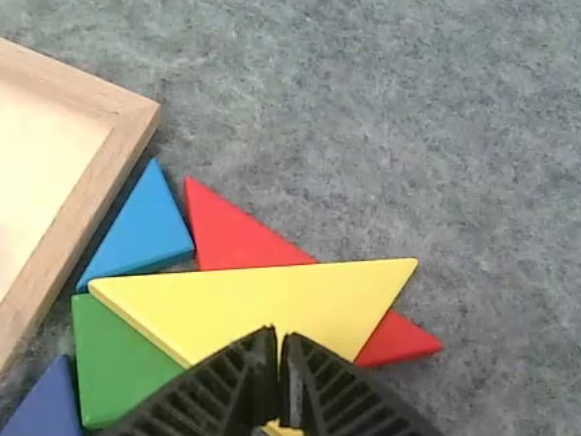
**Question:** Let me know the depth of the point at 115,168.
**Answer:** ~19.3 cm

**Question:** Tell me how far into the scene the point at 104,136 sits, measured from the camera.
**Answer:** ~20.1 cm

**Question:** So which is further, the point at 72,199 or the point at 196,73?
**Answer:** The point at 196,73

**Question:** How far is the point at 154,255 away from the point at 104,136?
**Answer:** ~4.6 cm

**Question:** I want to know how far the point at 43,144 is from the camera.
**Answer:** ~19.6 cm

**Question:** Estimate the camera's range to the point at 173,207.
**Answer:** ~19.2 cm

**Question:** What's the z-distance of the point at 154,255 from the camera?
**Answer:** ~18.4 cm

